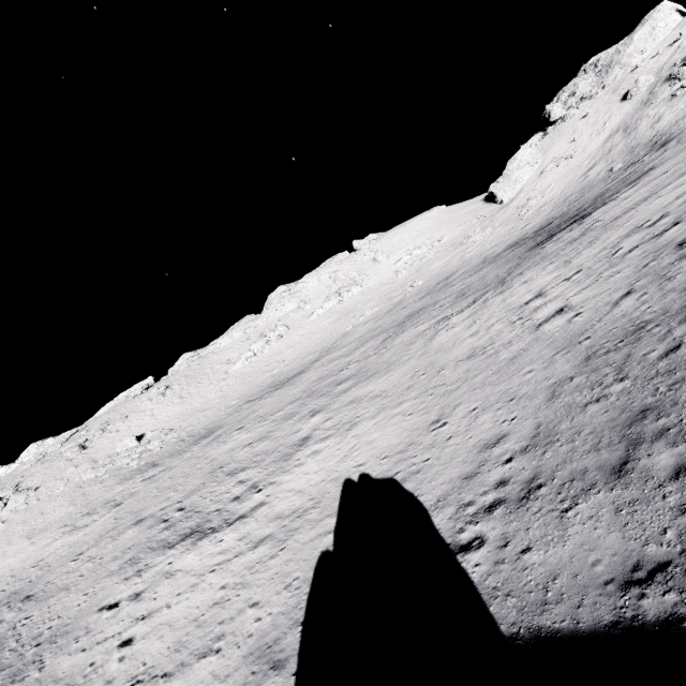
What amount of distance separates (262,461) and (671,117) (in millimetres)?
55281

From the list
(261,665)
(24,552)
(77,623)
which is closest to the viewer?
(261,665)

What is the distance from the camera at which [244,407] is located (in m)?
39.3

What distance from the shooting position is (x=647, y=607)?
5562mm

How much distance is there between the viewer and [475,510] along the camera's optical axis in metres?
9.80

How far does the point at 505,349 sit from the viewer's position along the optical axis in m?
16.4

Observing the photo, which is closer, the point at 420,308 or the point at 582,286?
the point at 582,286

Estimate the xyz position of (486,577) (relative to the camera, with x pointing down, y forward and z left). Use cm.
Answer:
(543, 795, -332)

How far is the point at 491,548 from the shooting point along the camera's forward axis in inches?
334

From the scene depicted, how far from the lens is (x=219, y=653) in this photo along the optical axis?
10641mm

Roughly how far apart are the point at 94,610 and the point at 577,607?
2017cm

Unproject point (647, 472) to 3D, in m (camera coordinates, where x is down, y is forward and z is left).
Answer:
(2.78, 7.38, -6.56)

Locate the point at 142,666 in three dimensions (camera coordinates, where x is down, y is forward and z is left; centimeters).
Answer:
(1111, 1179, 691)

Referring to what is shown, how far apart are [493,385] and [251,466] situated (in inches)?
626

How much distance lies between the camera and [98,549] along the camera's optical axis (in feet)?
72.5

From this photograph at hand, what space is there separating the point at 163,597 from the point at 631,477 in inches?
691

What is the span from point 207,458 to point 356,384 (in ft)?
45.9

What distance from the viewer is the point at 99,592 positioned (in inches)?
680

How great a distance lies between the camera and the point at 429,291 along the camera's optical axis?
143 feet

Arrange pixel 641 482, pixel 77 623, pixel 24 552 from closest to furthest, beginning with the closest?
pixel 641 482 < pixel 77 623 < pixel 24 552

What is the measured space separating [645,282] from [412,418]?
35.3ft

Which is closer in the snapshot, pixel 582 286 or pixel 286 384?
pixel 582 286

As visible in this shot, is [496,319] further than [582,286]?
Yes
